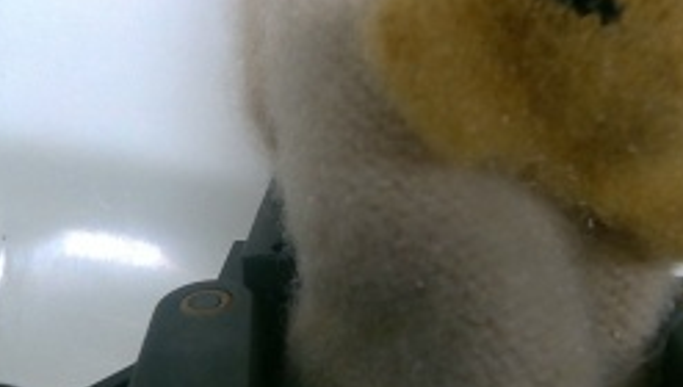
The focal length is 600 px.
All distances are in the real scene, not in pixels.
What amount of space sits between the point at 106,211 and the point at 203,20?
0.04m

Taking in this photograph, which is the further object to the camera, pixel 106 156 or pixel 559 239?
pixel 106 156

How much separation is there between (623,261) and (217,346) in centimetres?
4.6

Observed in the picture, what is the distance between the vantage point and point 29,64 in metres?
0.11

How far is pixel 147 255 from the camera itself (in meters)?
0.12

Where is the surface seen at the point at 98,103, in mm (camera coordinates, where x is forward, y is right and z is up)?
(117, -46, 17)

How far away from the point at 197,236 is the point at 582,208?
3.36 inches

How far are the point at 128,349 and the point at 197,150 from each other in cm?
4.6

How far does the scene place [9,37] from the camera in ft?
0.37

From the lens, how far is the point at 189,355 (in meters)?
0.07

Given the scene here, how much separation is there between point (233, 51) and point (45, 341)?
7.2 cm

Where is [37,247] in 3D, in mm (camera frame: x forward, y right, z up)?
(121, -60, -11)

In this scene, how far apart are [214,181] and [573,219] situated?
8.1cm

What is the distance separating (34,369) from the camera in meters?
0.13

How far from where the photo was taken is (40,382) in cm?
12.8

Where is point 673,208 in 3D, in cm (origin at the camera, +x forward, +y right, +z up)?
(5.7, 3.3, -0.1)

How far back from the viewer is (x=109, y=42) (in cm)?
11.5

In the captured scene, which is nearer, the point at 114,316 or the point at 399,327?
the point at 399,327

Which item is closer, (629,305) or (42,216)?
(629,305)

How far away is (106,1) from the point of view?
11.3cm

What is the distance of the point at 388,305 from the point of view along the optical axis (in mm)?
61
